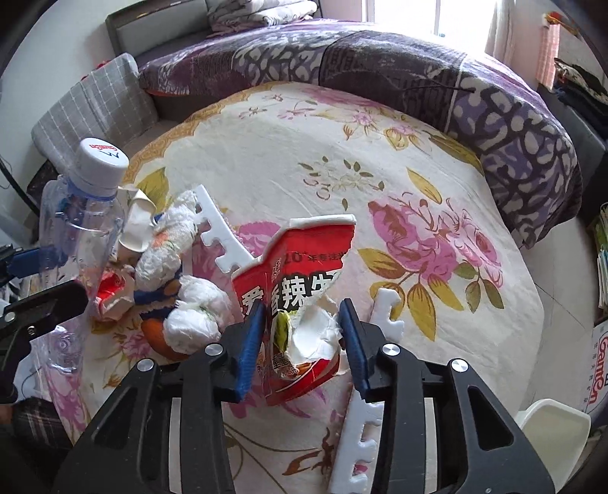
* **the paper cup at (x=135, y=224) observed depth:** 16.8 cm
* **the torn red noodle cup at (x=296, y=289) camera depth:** 10.5 cm
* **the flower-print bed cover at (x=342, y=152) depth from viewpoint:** 24.3 cm
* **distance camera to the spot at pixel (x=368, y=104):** 32.2 cm
